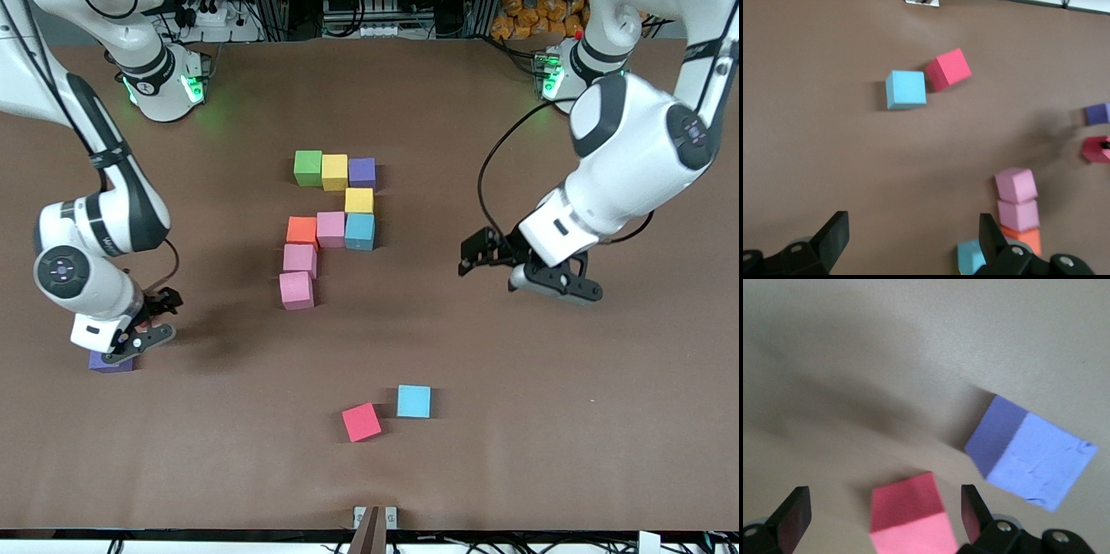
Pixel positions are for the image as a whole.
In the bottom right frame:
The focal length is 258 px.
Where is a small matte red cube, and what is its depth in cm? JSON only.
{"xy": [911, 517], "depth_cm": 19.5}
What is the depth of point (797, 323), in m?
0.207
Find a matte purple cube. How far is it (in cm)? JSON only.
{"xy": [1031, 458], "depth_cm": 18.2}
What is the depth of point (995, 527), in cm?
10.4
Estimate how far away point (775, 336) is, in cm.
20.8
